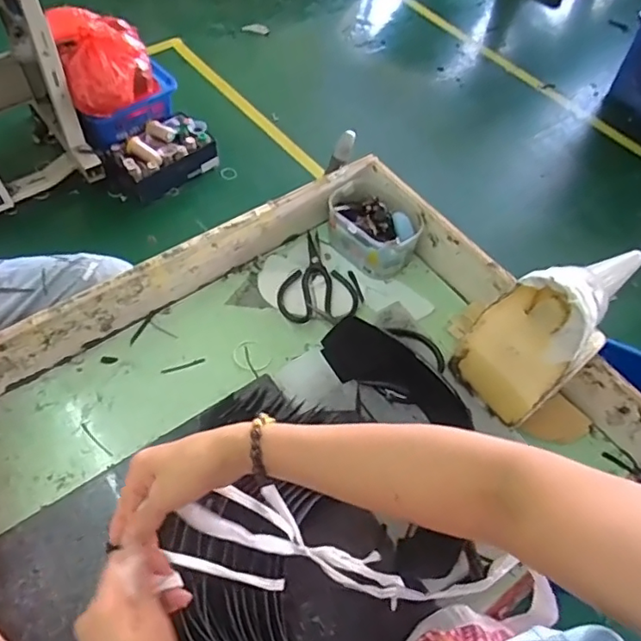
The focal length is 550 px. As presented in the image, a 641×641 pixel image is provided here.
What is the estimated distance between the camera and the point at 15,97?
172.3 centimetres

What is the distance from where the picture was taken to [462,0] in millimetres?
2435

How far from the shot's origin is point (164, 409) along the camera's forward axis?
66.9cm

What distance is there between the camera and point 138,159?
1.730 meters

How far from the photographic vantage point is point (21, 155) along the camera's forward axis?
1814 millimetres

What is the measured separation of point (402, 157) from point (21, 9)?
61.66 inches

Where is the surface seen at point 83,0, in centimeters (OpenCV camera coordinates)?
(-106.2, -143.2, 239.7)

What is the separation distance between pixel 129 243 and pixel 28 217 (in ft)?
1.044

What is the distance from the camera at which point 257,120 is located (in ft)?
6.334

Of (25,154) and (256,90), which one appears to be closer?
(25,154)

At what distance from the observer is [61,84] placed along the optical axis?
5.081 ft

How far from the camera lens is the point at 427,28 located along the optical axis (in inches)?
88.95

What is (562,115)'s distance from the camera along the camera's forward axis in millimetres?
2009

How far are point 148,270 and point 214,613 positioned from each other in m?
0.391

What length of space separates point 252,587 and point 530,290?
386mm

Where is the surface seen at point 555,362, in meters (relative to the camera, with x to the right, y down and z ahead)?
(0.235, 0.042, 0.559)

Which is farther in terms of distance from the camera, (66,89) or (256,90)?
(256,90)

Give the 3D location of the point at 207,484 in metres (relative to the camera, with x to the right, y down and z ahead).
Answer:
(-0.086, 0.124, 0.414)

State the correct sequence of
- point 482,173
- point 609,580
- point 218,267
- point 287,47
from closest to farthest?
point 609,580
point 218,267
point 482,173
point 287,47

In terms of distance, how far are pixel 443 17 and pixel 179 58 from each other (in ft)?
3.971

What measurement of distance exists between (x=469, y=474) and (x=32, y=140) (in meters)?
1.970

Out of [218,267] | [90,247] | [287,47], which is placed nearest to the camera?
[218,267]

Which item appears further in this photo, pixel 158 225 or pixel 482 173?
pixel 482 173
